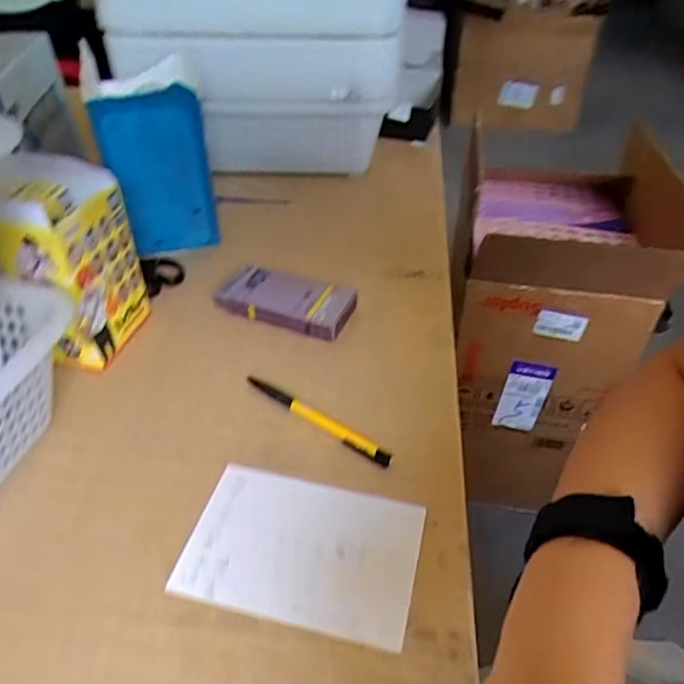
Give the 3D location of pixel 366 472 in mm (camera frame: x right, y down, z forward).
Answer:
(18, 96, 438)

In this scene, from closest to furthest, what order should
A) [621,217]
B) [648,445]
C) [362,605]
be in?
[648,445], [362,605], [621,217]

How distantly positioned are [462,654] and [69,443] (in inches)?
12.58

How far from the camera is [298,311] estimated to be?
1.819 feet

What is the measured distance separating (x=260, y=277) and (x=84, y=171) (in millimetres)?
179

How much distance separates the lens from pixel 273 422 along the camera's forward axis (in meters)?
0.471

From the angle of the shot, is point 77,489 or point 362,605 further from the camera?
point 77,489

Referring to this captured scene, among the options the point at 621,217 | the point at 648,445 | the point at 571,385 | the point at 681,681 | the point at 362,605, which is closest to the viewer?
the point at 648,445

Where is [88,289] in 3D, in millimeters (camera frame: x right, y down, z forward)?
(-203, -42, 478)

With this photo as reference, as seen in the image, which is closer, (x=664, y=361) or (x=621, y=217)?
(x=664, y=361)

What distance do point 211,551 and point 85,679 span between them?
9.5 centimetres

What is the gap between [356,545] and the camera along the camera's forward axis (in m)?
0.385

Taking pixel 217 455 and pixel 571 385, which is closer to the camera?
pixel 217 455

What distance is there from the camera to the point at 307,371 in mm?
514

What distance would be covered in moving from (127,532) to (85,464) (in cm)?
7.8

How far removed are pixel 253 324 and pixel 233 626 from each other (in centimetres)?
28.4

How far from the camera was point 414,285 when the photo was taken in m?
0.614

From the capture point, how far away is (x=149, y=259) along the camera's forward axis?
2.164 feet

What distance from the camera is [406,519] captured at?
403mm

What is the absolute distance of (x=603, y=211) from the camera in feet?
3.697

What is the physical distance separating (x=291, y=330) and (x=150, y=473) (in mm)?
183

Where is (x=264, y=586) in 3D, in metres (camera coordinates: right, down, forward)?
(-0.048, 0.151, 0.367)

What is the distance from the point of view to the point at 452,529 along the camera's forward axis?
402mm
